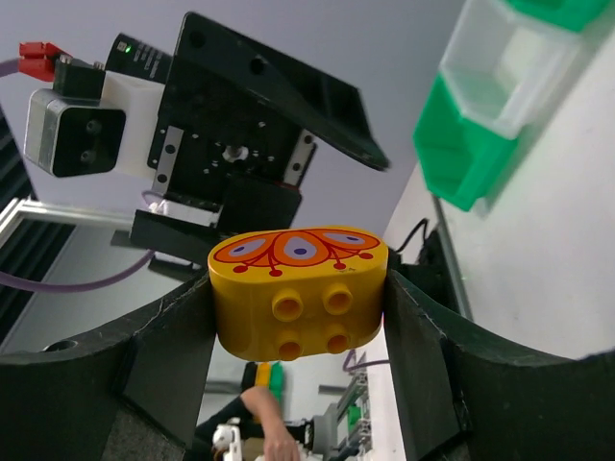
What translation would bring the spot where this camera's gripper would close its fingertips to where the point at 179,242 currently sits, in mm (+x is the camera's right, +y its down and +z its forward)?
(-77, -10, 81)

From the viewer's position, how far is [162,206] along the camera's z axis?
243 millimetres

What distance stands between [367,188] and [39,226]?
111.69 inches

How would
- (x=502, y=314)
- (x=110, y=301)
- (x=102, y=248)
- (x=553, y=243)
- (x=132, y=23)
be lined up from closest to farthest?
(x=553, y=243), (x=502, y=314), (x=132, y=23), (x=110, y=301), (x=102, y=248)

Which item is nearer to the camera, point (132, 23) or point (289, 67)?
point (289, 67)

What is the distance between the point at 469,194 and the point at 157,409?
500mm

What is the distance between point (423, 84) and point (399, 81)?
1.76 inches

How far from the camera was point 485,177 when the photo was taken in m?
0.489

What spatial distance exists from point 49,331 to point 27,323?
0.623 feet

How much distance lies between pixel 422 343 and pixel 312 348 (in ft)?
0.145

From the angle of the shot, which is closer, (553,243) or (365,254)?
(365,254)

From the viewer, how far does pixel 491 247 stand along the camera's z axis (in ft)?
1.654

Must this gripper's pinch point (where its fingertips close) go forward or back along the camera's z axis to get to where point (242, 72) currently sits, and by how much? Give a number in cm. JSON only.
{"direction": "forward", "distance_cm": 3.7}

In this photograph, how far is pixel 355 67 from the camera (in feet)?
2.211

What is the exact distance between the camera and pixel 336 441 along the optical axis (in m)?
1.092

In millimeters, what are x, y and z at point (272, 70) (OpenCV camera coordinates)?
(-21, -77, 184)

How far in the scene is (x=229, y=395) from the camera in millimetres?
2313

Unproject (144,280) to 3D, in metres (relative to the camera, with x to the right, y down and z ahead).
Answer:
(-1.208, 0.373, 2.667)

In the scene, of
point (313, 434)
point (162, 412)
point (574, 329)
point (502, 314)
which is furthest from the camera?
point (313, 434)

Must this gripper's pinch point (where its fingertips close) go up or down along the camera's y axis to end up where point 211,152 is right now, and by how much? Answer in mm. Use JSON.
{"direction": "up", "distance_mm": 66}

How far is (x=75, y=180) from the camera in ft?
2.783

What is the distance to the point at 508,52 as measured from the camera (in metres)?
0.517

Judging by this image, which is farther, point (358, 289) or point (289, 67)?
point (289, 67)

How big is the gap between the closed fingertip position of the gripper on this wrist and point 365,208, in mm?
795

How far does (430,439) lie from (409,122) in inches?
28.76

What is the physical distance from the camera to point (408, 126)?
2.478ft

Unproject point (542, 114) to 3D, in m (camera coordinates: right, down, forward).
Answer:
(0.263, -0.132, 0.433)
